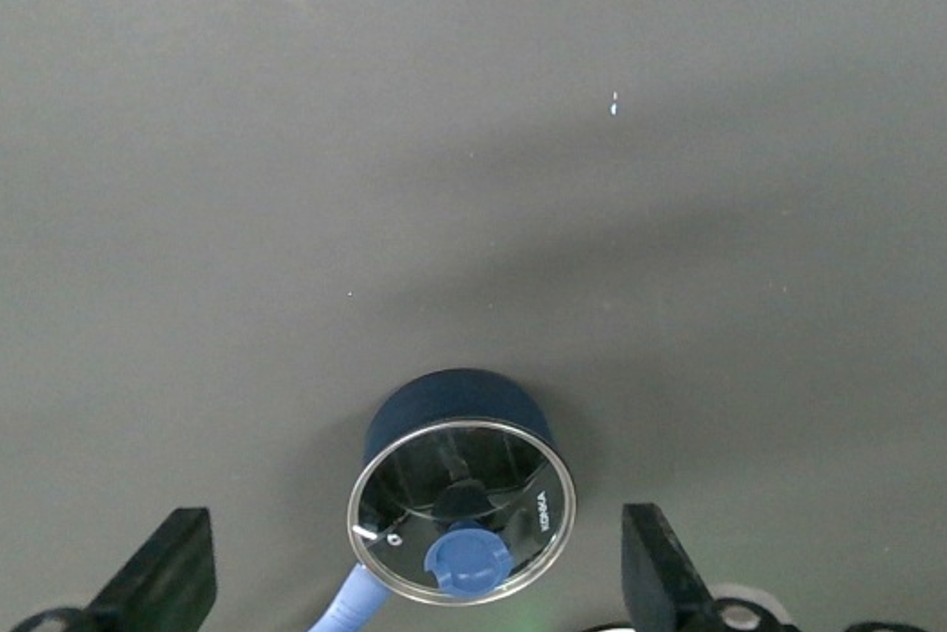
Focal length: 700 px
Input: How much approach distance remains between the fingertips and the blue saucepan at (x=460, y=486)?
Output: approximately 14.4 inches
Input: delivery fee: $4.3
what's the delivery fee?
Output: the delivery fee is $4.3.
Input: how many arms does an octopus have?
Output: an octopus has eight arms.
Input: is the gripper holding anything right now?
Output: no, its jaws are open and not gripping anything.
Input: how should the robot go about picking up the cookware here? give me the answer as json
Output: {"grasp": "close firmly around the long handle", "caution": "keep it level so the glass top doesn't slide off"}
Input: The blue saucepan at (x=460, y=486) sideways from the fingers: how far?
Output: right: 0.3 inches
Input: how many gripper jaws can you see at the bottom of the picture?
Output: two jaws
